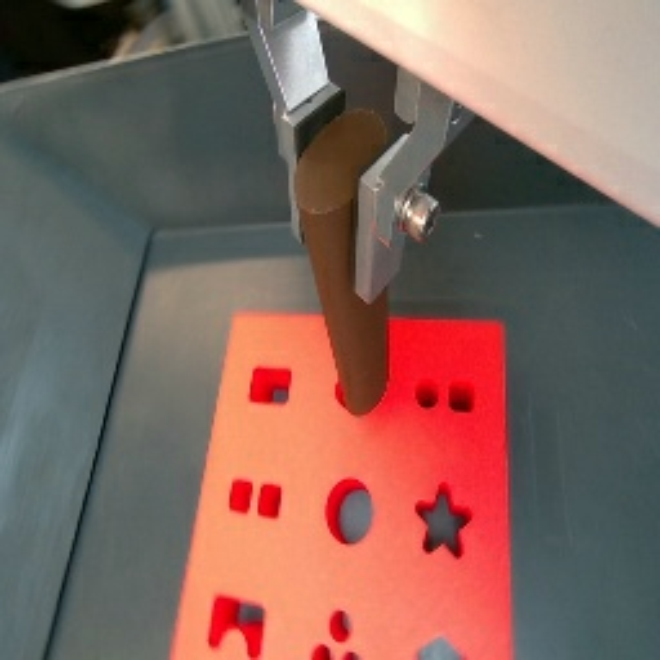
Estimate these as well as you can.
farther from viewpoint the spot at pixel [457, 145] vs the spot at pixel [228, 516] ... spot at pixel [457, 145]
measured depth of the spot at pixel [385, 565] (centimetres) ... 27.7
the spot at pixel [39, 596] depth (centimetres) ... 36.3
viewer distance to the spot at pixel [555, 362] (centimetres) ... 33.9
